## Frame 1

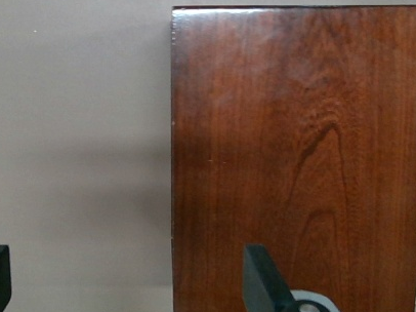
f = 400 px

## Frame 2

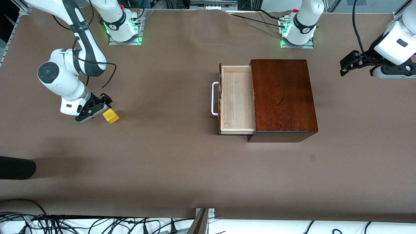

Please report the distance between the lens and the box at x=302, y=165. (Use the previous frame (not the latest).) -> 39.5 centimeters from the camera.
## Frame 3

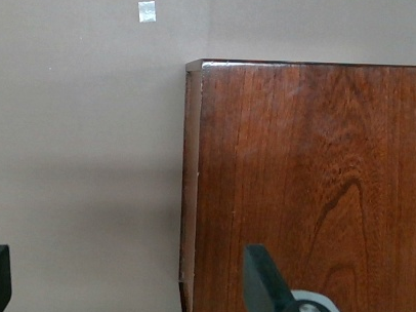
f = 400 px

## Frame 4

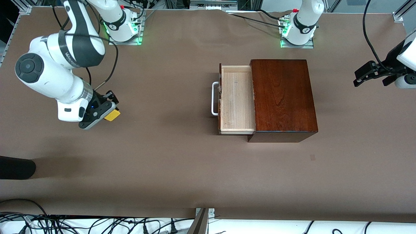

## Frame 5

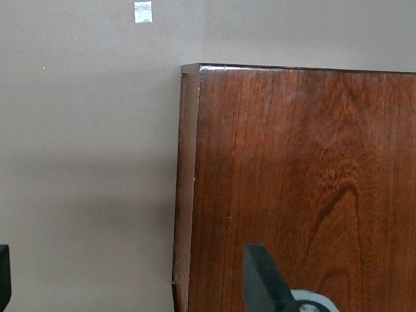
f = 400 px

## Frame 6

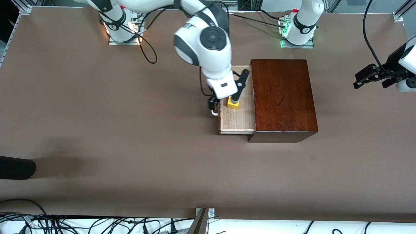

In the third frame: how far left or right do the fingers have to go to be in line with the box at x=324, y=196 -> Probably 18.1 centimeters right.
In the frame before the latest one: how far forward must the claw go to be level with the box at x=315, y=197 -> Around 22.6 centimeters to go.
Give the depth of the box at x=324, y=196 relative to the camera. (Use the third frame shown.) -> Estimated at 39.4 centimeters.
